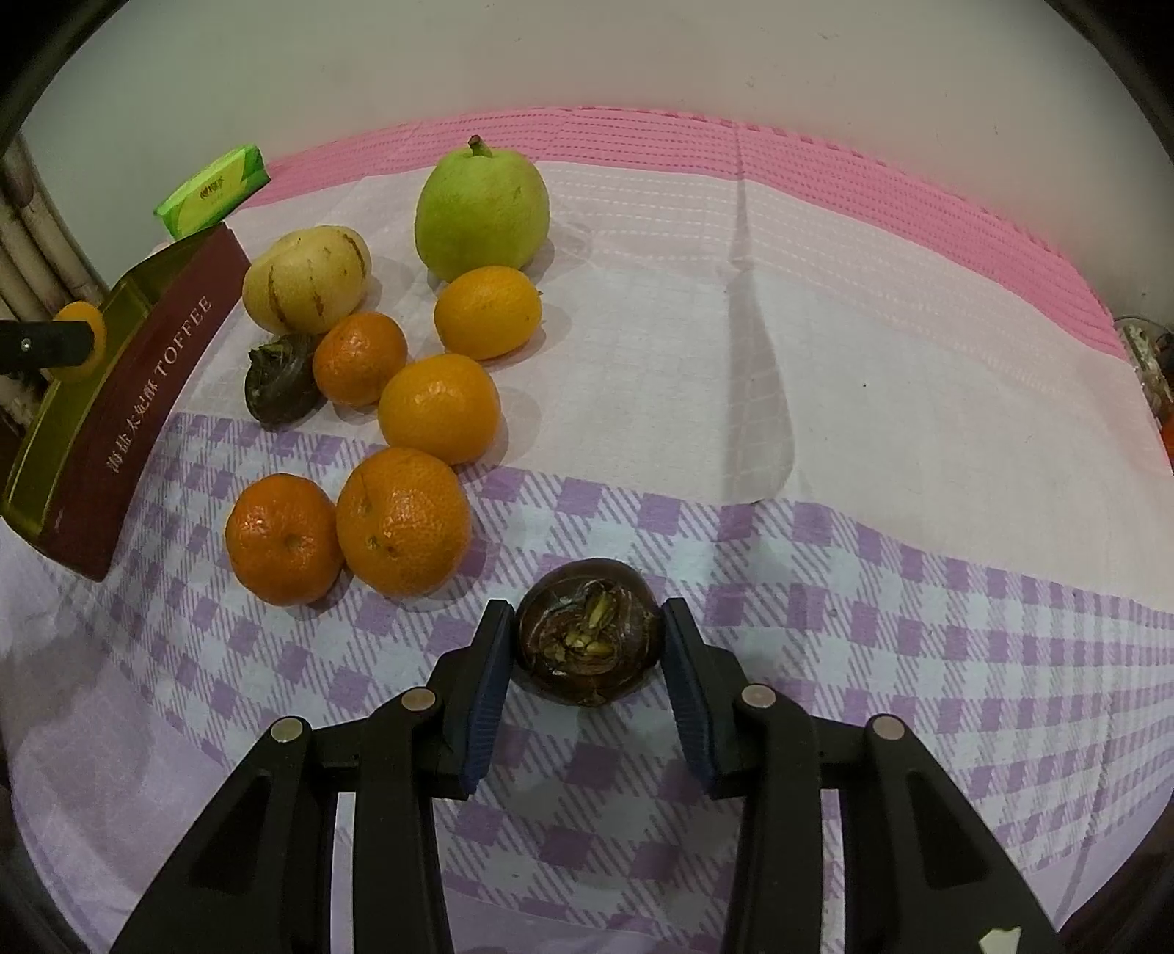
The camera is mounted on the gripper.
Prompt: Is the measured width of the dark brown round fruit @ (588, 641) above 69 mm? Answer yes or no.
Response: no

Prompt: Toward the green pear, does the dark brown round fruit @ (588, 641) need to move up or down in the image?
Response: up

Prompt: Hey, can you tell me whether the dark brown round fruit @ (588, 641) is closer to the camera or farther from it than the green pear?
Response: closer

